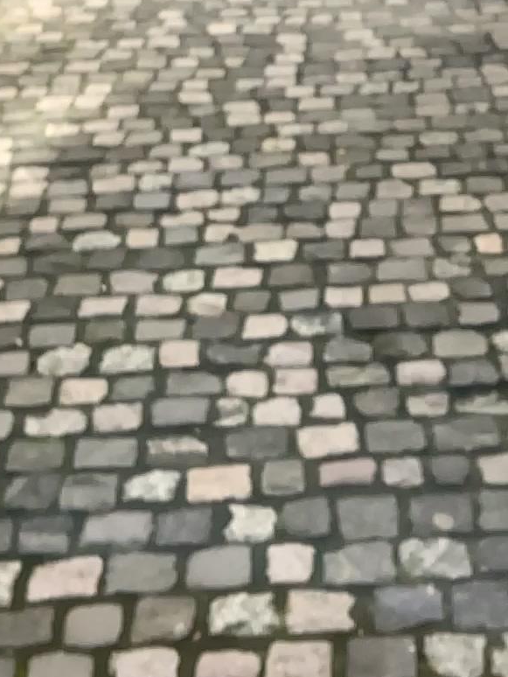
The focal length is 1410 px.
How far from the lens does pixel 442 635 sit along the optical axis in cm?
189

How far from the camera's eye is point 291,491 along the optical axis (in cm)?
221

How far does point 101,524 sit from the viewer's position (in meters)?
2.17

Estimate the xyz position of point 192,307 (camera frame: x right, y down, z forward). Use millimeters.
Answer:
(-116, -61, 2752)

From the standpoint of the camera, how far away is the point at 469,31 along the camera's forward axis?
164 inches

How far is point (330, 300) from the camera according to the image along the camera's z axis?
8.96 feet

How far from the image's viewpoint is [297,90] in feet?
12.4

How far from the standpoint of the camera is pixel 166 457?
7.59 feet

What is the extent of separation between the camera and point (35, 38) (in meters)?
4.36

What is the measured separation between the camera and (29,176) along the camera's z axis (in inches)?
133
